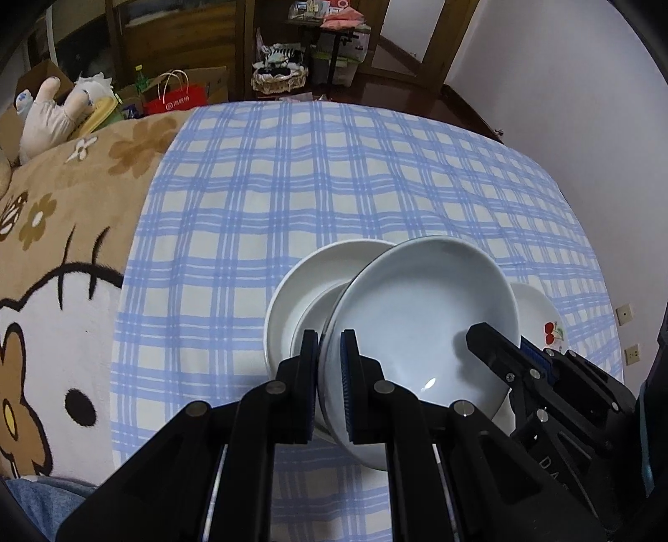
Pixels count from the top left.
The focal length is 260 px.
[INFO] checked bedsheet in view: Yes
